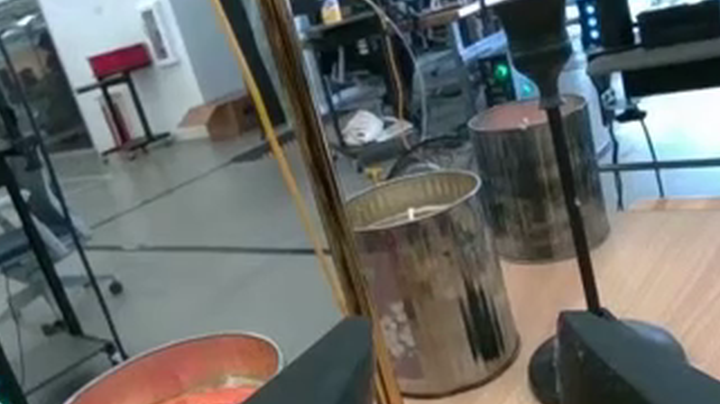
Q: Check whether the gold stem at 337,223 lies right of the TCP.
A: No.
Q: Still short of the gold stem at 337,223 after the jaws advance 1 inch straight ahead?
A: Yes.
